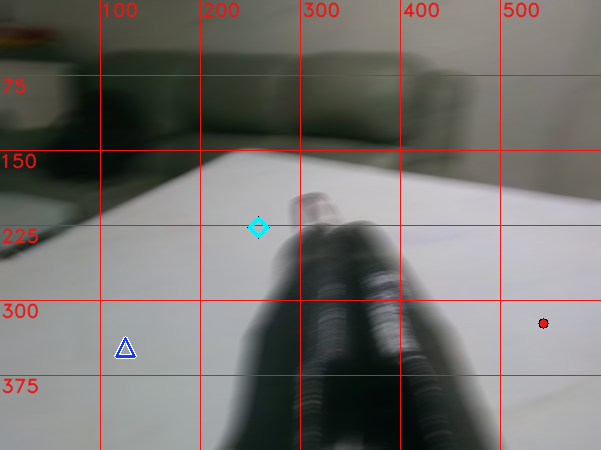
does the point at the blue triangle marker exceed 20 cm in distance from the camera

yes

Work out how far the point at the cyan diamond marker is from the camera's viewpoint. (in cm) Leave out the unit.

49.5

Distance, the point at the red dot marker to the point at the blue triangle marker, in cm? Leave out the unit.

35.1

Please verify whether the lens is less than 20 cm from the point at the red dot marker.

no

